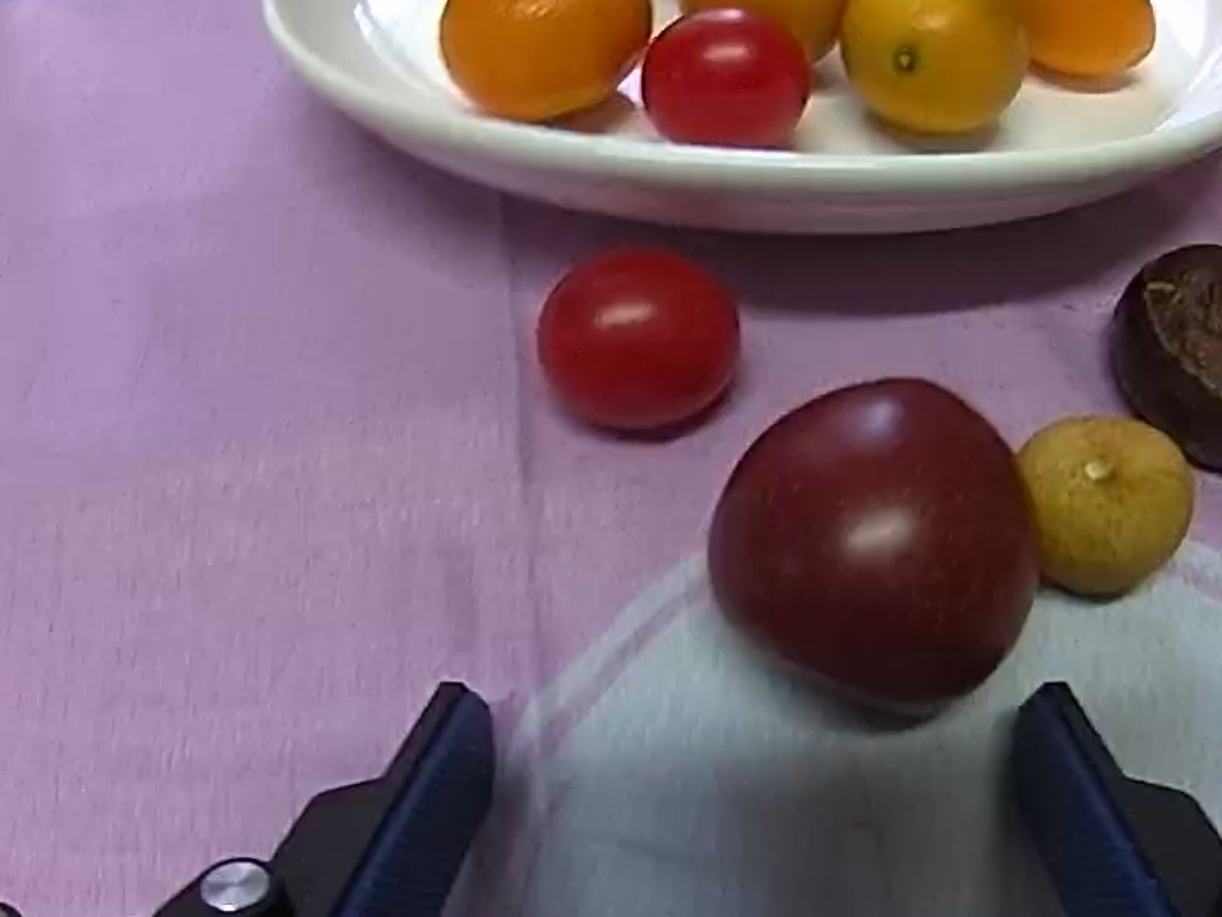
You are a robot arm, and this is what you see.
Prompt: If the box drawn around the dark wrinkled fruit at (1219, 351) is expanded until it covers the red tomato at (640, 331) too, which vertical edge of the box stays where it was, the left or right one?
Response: right

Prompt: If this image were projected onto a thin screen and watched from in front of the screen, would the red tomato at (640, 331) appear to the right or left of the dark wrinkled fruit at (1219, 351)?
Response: left

